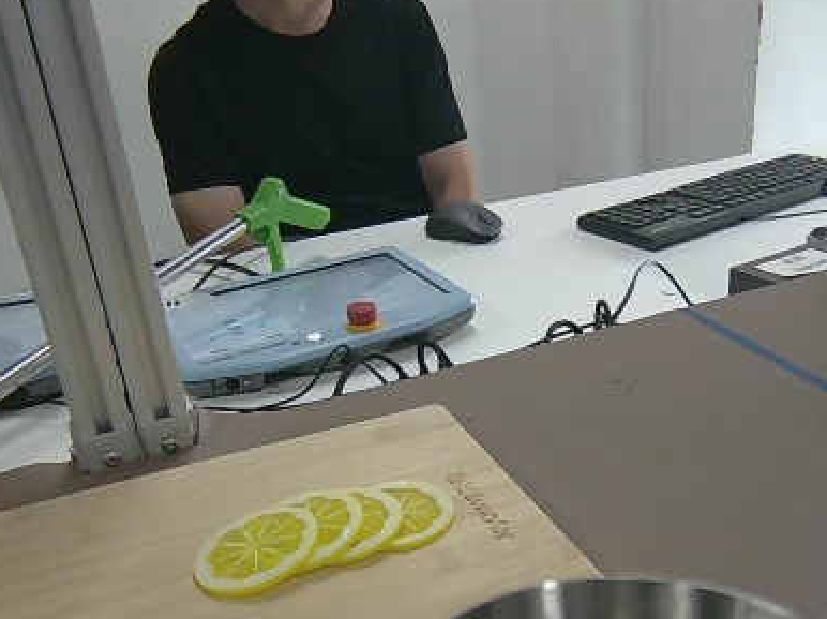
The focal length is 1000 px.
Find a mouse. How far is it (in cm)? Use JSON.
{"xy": [457, 221], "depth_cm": 126.1}
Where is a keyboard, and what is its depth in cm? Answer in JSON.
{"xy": [680, 213], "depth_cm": 126.5}
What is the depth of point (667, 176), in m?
1.48
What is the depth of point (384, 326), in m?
0.94
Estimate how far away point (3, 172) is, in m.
0.49
